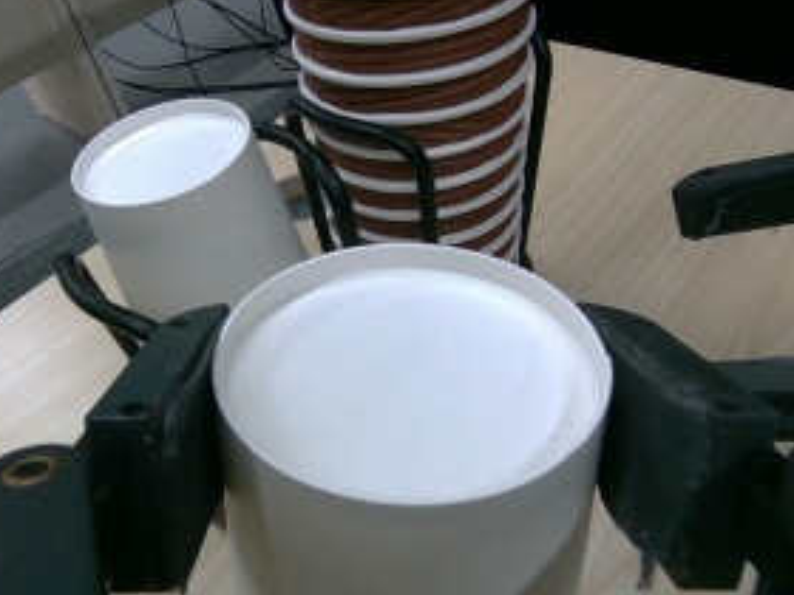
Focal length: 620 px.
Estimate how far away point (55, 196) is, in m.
1.627
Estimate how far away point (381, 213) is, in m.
0.239
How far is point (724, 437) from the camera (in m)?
0.067
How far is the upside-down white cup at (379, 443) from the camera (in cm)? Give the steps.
Real span ≈ 4.9 cm
Endpoints: (225, 443), (599, 443)
Apparent span = 599 − 225 = 374 px
Depth = focal length × real span / apparent span = 620 × 4.9 / 374 = 8.1 cm
